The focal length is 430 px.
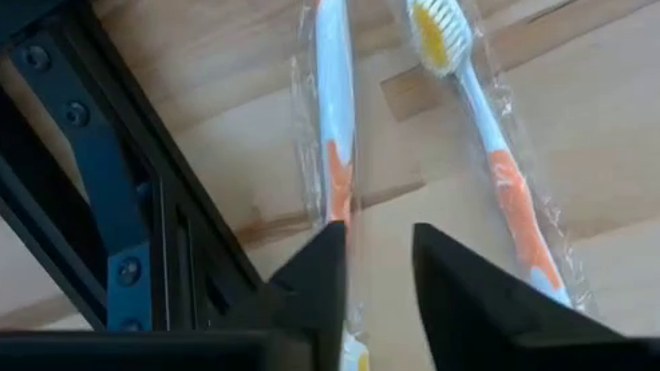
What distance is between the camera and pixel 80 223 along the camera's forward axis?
6.88 inches

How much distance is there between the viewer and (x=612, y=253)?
172 mm

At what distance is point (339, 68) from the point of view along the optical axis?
0.478 feet

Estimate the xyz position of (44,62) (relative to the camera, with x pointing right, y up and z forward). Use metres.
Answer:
(-0.092, 0.040, 0.138)

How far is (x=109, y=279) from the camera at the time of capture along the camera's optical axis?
0.144 meters

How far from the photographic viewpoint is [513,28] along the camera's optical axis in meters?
0.139

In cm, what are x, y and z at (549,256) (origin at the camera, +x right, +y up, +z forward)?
(8.7, -2.8, 17.2)

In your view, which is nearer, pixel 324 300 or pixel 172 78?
pixel 324 300

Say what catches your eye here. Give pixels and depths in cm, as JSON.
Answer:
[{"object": "black frame rail", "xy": [106, 178], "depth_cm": 14.6}]

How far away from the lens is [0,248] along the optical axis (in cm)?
20.0

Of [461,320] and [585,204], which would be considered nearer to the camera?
[461,320]

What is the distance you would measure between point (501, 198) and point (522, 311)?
10.9cm

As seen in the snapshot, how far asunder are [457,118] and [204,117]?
0.309 feet

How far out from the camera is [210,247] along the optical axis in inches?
6.84

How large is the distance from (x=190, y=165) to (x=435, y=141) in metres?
0.097

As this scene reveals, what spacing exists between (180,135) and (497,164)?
0.121 metres

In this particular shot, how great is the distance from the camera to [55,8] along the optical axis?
0.442 ft

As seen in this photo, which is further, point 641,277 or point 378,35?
point 641,277
